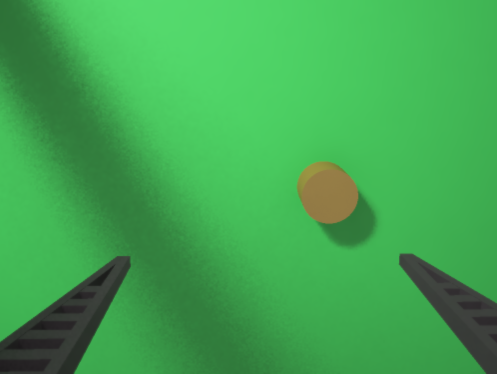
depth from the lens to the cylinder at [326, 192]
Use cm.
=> roughly 23.1 centimetres
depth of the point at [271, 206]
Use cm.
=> roughly 25.4 centimetres
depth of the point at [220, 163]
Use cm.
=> roughly 25.0 centimetres
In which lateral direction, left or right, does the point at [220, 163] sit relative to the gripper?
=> left
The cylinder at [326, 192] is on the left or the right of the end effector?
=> right
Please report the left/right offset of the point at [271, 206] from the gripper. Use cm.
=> 1.3 centimetres to the right
